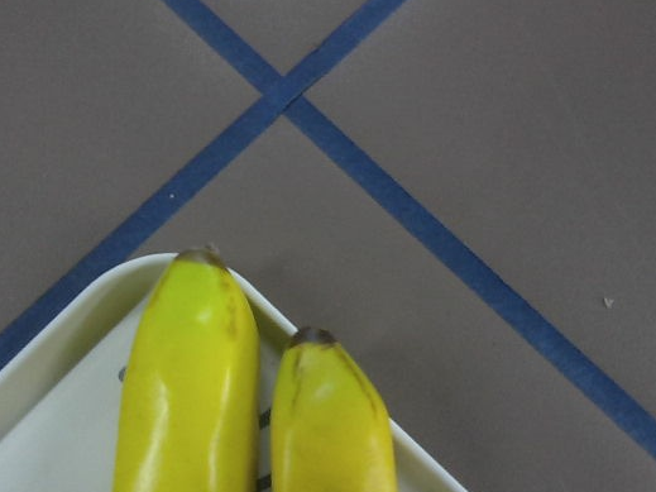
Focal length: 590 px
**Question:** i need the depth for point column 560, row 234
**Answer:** About 19.7 centimeters.

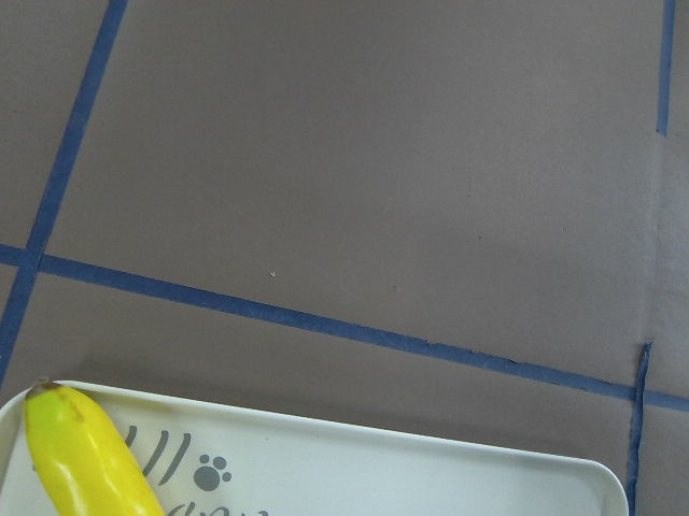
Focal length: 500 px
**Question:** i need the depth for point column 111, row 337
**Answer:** About 27.4 centimeters.

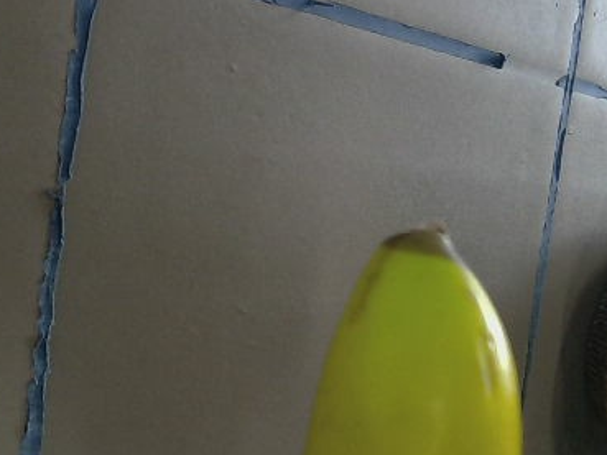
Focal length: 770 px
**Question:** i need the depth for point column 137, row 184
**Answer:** About 34.9 centimeters.

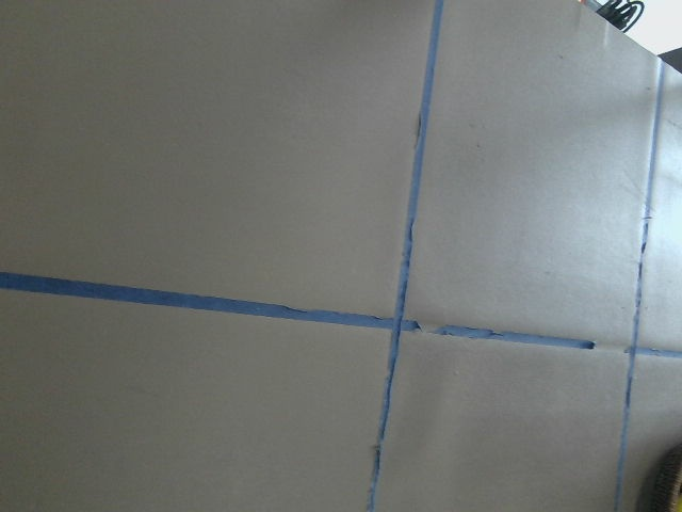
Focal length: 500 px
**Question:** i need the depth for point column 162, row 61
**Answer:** About 34.1 centimeters.

